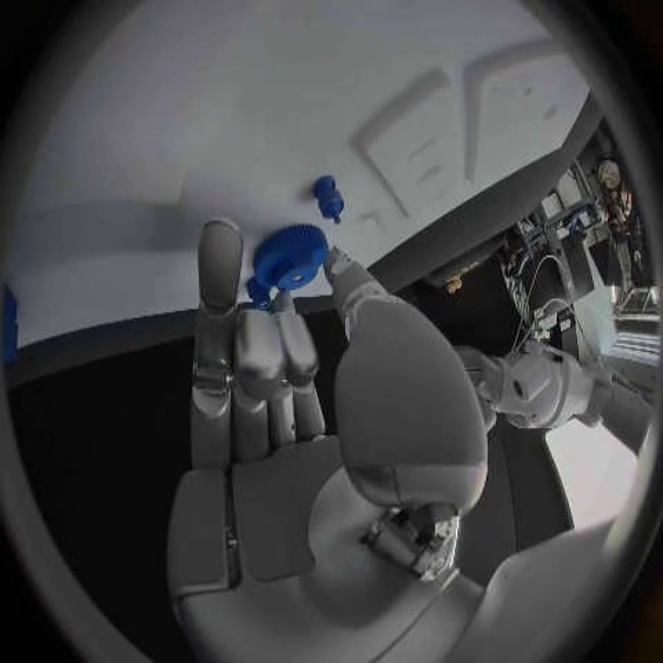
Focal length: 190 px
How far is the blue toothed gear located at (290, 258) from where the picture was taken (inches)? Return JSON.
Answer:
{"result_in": 4.8}
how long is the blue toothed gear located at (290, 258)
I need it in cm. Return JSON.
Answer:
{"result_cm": 5.9}
